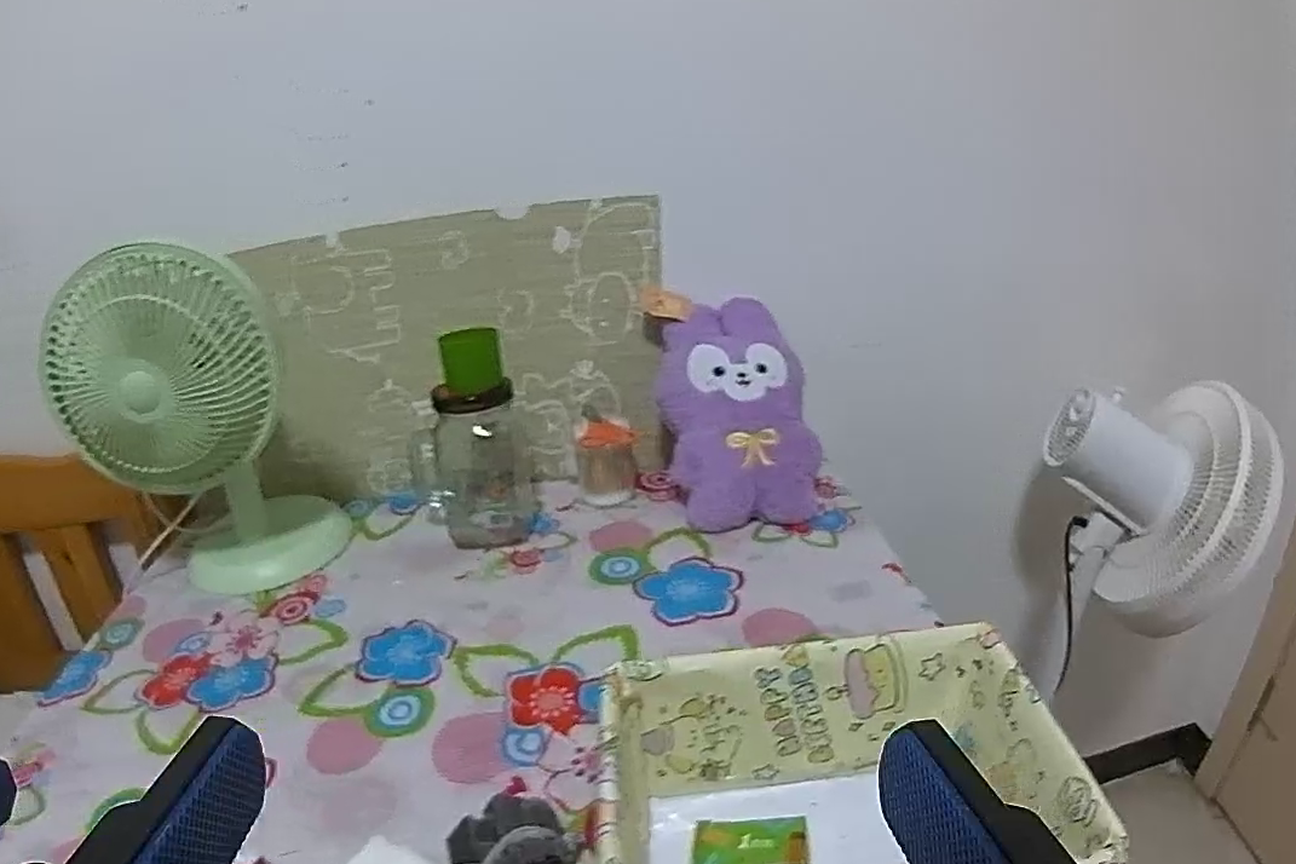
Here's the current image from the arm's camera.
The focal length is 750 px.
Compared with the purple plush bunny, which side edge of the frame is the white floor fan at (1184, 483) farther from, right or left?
left
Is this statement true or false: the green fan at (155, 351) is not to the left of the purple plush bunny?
false
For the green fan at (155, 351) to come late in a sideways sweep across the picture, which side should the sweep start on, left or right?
right
